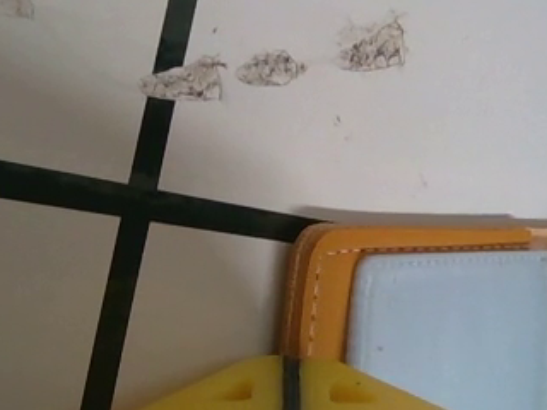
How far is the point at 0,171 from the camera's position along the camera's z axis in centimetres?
7.2

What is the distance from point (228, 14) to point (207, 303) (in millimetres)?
38

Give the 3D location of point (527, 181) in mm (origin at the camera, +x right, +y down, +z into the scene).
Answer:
(51, -5, 134)

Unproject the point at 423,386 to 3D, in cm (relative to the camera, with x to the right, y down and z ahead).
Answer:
(2.5, 3.0, 11.3)

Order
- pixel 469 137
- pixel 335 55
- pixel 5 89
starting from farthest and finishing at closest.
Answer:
pixel 469 137, pixel 335 55, pixel 5 89

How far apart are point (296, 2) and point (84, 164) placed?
0.038 metres

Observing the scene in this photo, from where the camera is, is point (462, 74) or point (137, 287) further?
point (462, 74)

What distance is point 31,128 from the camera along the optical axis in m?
0.073

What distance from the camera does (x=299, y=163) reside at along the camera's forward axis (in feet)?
0.319

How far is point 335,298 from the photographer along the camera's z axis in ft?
0.327

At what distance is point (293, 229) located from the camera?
0.322ft

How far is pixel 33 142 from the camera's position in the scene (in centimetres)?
7.4

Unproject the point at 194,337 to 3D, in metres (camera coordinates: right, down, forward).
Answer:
(-0.010, 0.017, 0.090)

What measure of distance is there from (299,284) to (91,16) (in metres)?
0.046

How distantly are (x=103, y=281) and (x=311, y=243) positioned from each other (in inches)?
1.20

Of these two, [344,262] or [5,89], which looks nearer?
[5,89]

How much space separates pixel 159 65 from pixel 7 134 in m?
0.020

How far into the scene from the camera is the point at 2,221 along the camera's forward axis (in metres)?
0.073

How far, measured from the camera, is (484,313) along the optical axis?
0.120 m

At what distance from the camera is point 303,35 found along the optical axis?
0.311 feet

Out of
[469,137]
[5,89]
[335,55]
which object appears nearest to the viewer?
[5,89]

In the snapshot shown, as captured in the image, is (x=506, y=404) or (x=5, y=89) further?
(x=506, y=404)
